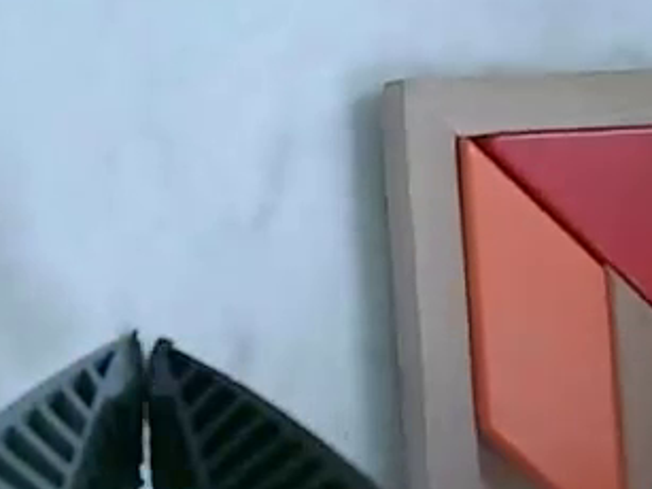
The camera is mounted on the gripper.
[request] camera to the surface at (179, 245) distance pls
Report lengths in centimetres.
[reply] The estimated depth of the surface at (179, 245) from the camera is 15.1 centimetres.
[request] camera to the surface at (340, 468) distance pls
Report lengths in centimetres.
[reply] The estimated depth of the surface at (340, 468) from the camera is 10.2 centimetres.
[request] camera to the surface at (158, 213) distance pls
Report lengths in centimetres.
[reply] The estimated depth of the surface at (158, 213) from the camera is 15.0 centimetres.
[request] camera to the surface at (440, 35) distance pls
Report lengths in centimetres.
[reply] The estimated depth of the surface at (440, 35) from the camera is 16.4 centimetres.
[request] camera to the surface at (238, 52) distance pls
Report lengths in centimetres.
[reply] The estimated depth of the surface at (238, 52) from the camera is 15.3 centimetres.
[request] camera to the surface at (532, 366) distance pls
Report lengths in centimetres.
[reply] The estimated depth of the surface at (532, 366) from the camera is 16.4 centimetres.
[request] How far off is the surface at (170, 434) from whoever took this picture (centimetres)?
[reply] In this image, the depth of the surface at (170, 434) is roughly 11.0 centimetres.
